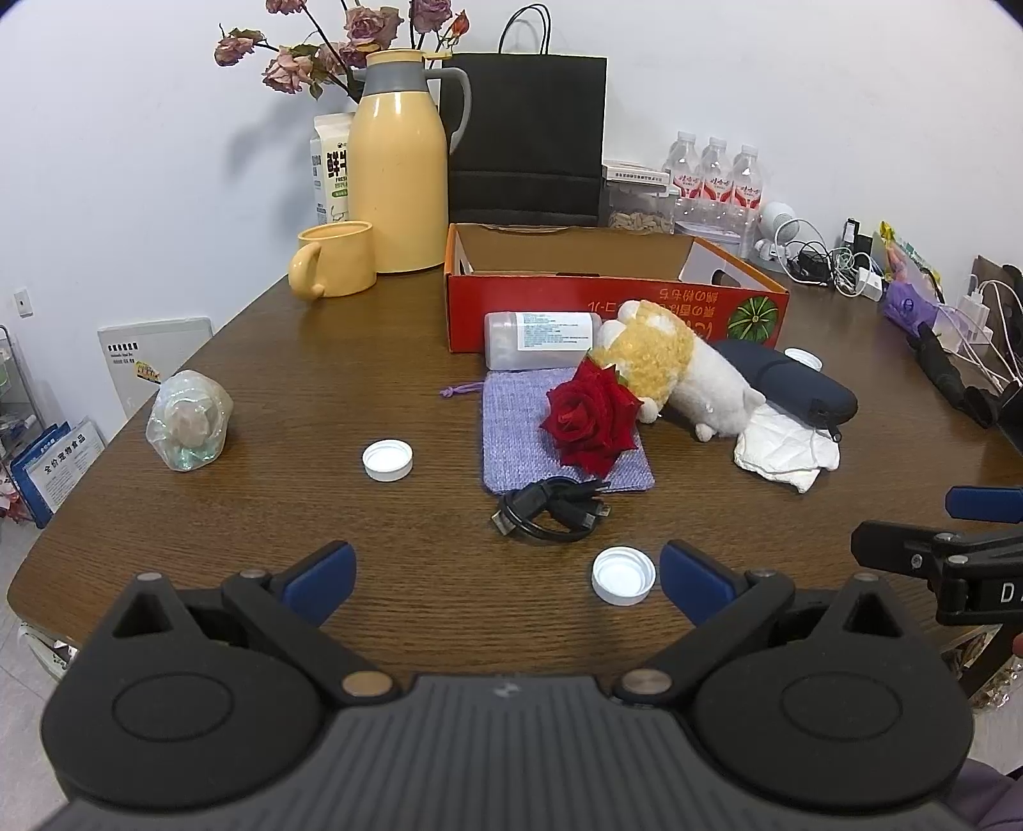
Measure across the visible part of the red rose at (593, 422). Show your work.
True size ≈ 4.8 cm
Endpoints: (560, 385), (620, 452)
Size in pixels = √((620 − 560)² + (452 − 385)²) = 90 px
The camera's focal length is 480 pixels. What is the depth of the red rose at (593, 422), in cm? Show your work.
Distance from the camera = focal length × true size / size in pixels = 480 × 4.8 / 90 = 25.6 cm
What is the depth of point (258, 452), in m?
0.289
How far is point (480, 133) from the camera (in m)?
0.628
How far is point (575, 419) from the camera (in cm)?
24.7
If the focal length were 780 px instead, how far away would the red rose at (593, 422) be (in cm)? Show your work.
Distance from the camera = focal length × true size / size in pixels = 780 × 4.8 / 90 = 41.6 cm
